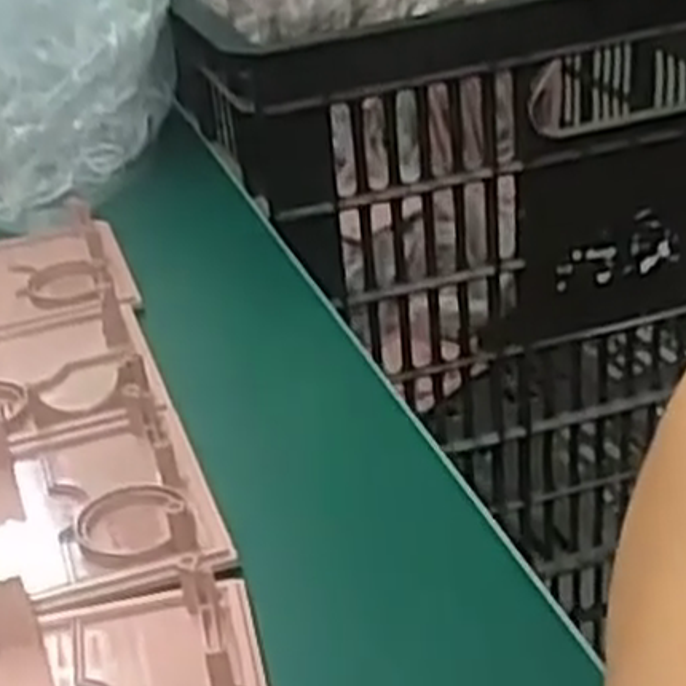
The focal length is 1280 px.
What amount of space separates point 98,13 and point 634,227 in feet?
1.152

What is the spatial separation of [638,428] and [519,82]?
0.360 metres

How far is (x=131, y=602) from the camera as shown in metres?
0.421

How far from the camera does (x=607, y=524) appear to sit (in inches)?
37.00

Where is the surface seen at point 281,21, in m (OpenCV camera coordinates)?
(-0.059, -0.298, 1.239)

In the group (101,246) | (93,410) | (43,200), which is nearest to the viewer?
(93,410)

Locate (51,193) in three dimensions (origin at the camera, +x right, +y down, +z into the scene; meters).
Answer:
(-0.171, -0.086, 0.757)

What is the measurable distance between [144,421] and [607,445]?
592 mm

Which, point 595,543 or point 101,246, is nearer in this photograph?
point 101,246

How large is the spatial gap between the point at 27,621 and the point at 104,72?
1.352ft

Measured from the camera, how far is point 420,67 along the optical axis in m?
0.719

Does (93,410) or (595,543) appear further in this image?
(595,543)

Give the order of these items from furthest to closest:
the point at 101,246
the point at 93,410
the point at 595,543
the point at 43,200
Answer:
the point at 595,543 > the point at 43,200 > the point at 101,246 > the point at 93,410

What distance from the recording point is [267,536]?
2.259 ft

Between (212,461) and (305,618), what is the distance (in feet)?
0.332

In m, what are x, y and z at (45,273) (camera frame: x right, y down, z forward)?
(-0.152, -0.035, 0.655)

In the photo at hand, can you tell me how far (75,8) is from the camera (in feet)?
2.509

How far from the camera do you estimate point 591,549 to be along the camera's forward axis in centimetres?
94.0

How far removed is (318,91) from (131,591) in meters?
0.358

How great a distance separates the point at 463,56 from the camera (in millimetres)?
721

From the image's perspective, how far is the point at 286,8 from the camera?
1257 millimetres

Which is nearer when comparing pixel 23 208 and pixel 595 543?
pixel 23 208

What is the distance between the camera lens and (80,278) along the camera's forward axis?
0.638m
